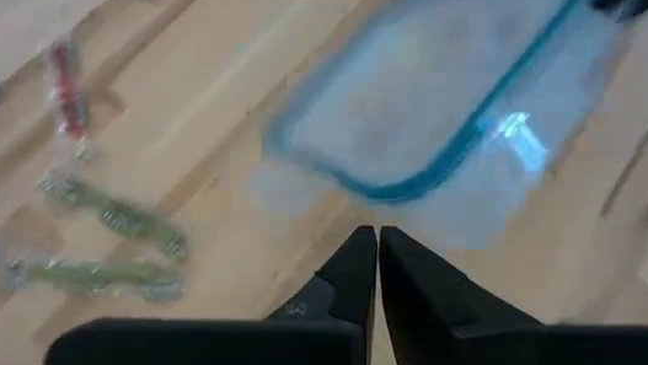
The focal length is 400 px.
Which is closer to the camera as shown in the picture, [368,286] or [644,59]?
[368,286]

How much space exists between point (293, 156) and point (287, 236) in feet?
0.213

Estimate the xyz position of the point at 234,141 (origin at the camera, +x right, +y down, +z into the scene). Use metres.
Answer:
(-0.072, -0.033, 0.320)

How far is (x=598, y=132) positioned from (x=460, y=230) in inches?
6.62

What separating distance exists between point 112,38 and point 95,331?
36.5 cm

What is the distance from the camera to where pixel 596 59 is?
37.9 cm

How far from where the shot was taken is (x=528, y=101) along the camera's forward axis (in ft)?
1.175

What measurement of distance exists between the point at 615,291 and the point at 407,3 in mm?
309

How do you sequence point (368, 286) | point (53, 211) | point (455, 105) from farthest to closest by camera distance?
1. point (455, 105)
2. point (53, 211)
3. point (368, 286)

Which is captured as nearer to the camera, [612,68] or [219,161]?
[219,161]

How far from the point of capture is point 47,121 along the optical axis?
309 millimetres

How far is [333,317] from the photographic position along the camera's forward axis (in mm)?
61

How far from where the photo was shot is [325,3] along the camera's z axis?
1.215 feet

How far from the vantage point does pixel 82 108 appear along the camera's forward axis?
31.5 cm

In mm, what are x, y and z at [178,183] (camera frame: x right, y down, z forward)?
(-111, 1, 305)

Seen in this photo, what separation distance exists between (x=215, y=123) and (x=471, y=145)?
0.215 metres

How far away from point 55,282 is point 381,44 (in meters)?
0.319

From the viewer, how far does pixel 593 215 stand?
0.328m

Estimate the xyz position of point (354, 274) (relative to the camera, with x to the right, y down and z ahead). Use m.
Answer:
(0.006, 0.018, 0.077)

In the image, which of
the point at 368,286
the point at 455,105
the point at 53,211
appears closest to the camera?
the point at 368,286

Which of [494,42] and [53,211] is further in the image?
[494,42]

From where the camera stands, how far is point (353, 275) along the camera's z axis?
0.251 ft

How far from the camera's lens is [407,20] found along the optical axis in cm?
37.4
